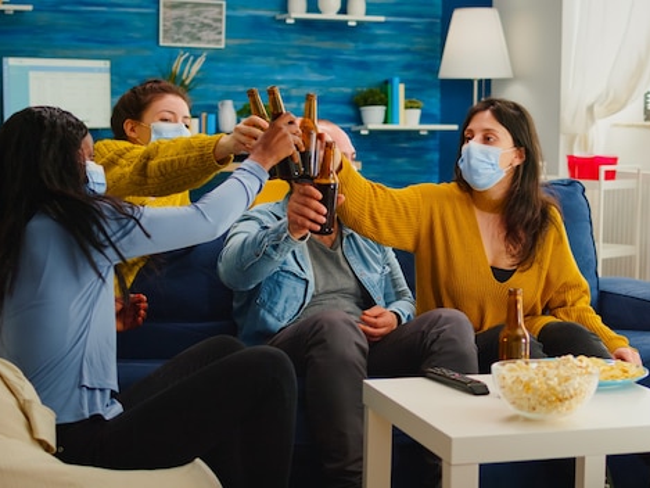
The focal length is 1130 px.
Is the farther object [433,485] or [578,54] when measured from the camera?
[578,54]

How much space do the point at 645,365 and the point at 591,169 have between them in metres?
2.11

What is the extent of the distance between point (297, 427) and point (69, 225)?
2.84 ft

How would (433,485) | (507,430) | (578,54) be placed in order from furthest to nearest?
1. (578,54)
2. (433,485)
3. (507,430)

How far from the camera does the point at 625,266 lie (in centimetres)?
523

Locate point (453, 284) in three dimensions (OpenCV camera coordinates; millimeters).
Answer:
(346, 110, 3018)

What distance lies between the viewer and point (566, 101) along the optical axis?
5436mm

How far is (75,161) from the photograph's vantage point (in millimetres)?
2189

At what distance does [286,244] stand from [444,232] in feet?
1.58

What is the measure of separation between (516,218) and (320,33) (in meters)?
3.10

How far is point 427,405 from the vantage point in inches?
84.0

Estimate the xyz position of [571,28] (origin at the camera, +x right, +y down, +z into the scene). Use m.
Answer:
(1.20, -1.05, 5.45)

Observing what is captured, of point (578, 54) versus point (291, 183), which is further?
point (578, 54)

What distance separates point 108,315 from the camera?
2.23 meters

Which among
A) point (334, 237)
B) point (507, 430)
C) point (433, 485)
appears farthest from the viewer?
point (334, 237)

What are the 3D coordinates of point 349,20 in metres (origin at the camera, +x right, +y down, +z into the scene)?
(0.13, -1.16, 5.85)

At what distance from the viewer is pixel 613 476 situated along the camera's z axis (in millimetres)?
2911

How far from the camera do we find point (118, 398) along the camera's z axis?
247 cm

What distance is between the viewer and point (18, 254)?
2.13 metres

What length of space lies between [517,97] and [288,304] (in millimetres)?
3262

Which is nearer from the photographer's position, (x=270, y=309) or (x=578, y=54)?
(x=270, y=309)

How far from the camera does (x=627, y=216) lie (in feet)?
17.0

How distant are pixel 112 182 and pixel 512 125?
3.57 feet
